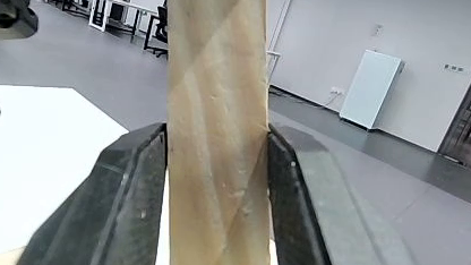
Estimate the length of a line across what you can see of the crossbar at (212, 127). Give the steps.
True span ≈ 2.8 cm
Edge pixels: (167, 128), (267, 127)
Span in pixels = sqrt((267 - 167)^2 + (128 - 127)^2) = 100 px
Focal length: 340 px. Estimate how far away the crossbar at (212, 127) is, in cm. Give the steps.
Distance from the camera = focal length * true span / span in pixels = 340 * 2.8 / 100 = 9.5 cm
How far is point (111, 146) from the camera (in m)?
0.081
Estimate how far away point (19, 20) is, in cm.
11.4
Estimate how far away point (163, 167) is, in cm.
9.5
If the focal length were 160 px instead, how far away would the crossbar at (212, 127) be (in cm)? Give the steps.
Distance from the camera = focal length * true span / span in pixels = 160 * 2.8 / 100 = 4.5 cm
